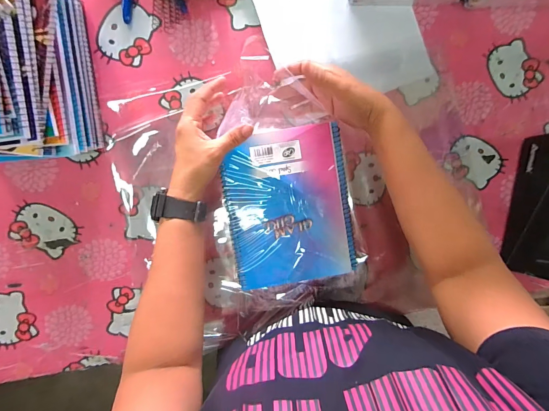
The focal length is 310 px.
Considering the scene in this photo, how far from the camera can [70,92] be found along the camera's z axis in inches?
15.49

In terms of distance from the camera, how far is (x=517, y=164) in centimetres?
45.1

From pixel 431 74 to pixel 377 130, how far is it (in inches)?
6.72

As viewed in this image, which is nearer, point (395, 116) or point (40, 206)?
point (395, 116)

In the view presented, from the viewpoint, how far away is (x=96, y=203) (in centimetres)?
46.3

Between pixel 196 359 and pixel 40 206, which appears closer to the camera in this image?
pixel 196 359

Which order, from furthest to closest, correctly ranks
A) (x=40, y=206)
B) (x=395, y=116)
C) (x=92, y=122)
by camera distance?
(x=40, y=206) → (x=92, y=122) → (x=395, y=116)

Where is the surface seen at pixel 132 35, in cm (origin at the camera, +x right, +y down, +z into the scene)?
(-19.5, -23.6, 44.1)

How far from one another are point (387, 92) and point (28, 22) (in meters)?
0.443

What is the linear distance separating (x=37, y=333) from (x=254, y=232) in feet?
1.211

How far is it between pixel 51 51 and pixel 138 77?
0.101 meters

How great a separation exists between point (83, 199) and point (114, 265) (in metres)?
0.105

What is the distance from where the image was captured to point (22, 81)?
0.332 m

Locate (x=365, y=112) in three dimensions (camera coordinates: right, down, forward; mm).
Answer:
(106, -108, 357)

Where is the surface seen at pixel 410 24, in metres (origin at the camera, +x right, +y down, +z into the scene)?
(0.196, -0.261, 0.438)

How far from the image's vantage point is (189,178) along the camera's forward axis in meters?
0.358

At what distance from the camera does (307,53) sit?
0.444 meters

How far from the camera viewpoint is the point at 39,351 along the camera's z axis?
0.481 metres

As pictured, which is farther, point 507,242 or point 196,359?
point 507,242

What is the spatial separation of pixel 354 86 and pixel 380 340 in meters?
0.261

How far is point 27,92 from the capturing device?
33.5 cm

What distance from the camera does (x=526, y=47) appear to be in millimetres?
444

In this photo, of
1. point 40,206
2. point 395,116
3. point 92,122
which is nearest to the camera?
point 395,116
